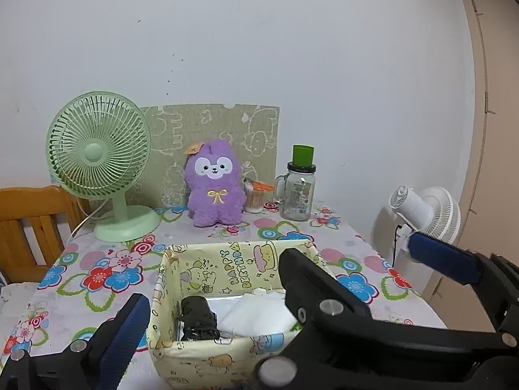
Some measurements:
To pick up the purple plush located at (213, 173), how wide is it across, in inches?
4.8 in
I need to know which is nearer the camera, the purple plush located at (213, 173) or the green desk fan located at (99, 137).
The green desk fan
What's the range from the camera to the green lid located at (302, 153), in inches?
20.9 in
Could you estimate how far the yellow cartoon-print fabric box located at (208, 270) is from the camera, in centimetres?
31.6 cm
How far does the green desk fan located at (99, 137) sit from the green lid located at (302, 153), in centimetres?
43.4 cm
